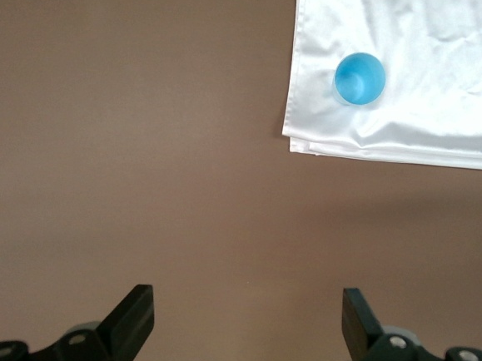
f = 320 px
How far do the fingertips need to slide left or right to match up with the blue cup? Tell me briefly.

Best guess: 14.4 cm to the right.

From this vantage point, how far off is the blue cup? Tell me briefly.

47.3 cm from the camera.

For the gripper to line up with the blue cup, what vertical move in the gripper frame is needed? Tell me briefly.

That's 19.0 cm up, gripper frame.

